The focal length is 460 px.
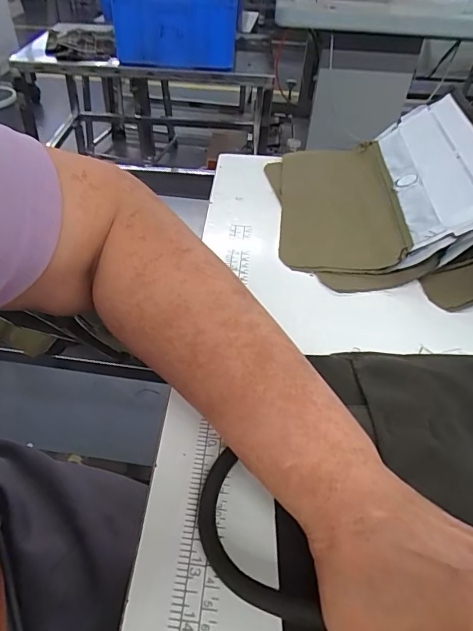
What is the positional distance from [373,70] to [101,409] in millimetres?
1439

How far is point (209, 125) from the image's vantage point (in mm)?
2123

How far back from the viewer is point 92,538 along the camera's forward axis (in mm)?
346

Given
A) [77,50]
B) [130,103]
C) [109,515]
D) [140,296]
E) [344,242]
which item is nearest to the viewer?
[140,296]

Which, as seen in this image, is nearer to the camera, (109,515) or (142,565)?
(142,565)

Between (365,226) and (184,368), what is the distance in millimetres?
311

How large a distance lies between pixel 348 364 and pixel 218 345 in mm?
137

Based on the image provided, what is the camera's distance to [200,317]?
0.832 feet

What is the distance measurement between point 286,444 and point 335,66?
177.6 cm

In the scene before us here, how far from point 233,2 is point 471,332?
117.4 cm

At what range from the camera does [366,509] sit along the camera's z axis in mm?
212

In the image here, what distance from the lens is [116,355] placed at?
0.672 meters

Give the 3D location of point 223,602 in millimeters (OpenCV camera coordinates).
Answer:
(-7, 143, 230)

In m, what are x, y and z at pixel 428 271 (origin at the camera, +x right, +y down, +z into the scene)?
(0.173, -0.040, 0.418)

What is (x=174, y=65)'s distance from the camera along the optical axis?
134.2 cm

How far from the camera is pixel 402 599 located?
191 millimetres

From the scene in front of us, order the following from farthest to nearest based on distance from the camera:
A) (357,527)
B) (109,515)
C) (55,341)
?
1. (55,341)
2. (109,515)
3. (357,527)

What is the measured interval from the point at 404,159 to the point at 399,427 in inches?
13.40

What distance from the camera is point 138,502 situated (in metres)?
0.383

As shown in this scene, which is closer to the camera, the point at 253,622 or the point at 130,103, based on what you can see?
the point at 253,622

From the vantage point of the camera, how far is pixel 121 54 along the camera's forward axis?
1379 mm

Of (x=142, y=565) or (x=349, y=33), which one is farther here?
(x=349, y=33)

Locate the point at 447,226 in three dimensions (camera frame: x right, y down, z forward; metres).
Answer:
(0.186, -0.079, 0.409)
